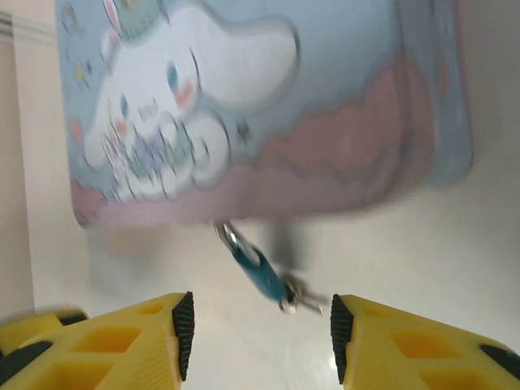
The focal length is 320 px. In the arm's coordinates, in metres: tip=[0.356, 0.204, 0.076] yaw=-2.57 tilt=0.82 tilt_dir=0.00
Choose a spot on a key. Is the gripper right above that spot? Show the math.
Key: at (265, 276)
Spot straight below the gripper: (359, 265)
Error right in the image ≈ -0.035 m
Error up in the image ≈ -0.007 m
Image right, in the arm's axes = (cos(yaw), sin(yaw)) = (cos(-2.57), sin(-2.57)) = (-0.841, -0.541)
Image up, in the arm's axes = (-sin(yaw), cos(yaw)) = (0.541, -0.841)
Move = error right × image right + error up × image up = -0.035 × (-0.841, -0.541) + (-0.007) × (0.541, -0.841) = (0.026, 0.025) m
Goal = tip + move = (0.356, 0.204) + (0.026, 0.025) = (0.382, 0.229) m
Length of the move = √(0.026² + 0.025²) = 0.036 m
Lined up (within 0.02 m)? 0.036 ≥ 0.02, so no
